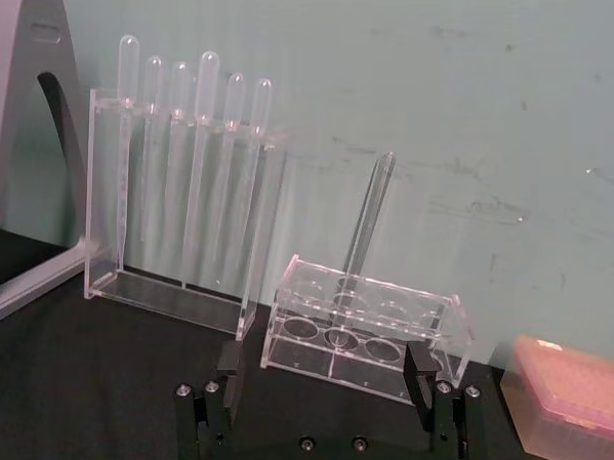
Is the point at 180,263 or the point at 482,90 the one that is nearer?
the point at 482,90

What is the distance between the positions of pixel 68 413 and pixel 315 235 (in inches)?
9.45

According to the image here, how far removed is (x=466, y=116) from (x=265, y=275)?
24.1 cm

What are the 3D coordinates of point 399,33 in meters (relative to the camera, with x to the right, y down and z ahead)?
(0.075, -0.160, 0.325)

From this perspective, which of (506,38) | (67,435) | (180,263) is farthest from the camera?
(180,263)

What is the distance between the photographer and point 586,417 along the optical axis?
0.28 meters

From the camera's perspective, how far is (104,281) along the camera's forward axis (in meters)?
0.39

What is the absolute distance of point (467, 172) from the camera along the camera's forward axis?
34.9 centimetres

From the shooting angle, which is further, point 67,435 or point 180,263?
point 180,263

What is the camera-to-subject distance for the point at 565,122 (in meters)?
0.32

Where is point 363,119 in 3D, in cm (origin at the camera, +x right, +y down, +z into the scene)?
(4.9, -9.7, 35.2)

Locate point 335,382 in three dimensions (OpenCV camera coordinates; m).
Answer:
(0.024, 0.126, 0.333)

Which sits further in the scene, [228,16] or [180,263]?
[180,263]

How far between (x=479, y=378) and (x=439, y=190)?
0.18 m

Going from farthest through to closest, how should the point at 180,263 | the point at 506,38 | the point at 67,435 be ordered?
the point at 180,263
the point at 506,38
the point at 67,435

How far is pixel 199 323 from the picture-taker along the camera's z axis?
366 mm

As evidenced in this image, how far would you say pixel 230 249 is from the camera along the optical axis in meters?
0.41

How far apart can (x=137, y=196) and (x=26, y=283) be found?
4.91 inches

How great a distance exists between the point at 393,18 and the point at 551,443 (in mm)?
347

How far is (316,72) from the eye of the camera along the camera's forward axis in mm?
347

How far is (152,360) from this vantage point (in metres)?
0.31

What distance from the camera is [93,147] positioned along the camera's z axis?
1.079 feet

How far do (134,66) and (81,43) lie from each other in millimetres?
109
